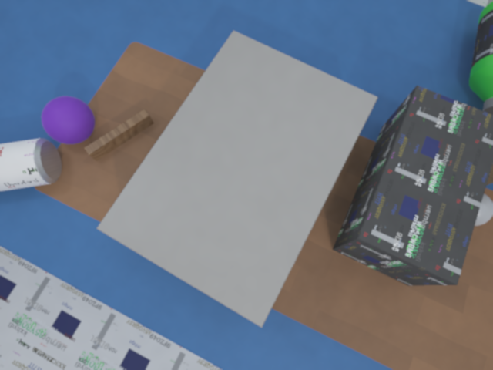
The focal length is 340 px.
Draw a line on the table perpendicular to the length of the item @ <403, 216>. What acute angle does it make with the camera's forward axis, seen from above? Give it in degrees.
64
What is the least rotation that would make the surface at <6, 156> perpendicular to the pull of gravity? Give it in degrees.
1
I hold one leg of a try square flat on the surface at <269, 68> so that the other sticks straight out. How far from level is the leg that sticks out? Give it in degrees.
90
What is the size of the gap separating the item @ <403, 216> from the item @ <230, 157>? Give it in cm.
3.0
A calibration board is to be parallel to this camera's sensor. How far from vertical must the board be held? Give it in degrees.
73
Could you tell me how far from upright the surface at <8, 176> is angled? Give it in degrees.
42
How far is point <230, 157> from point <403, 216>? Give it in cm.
16.9
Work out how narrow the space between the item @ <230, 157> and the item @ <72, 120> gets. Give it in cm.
10.5
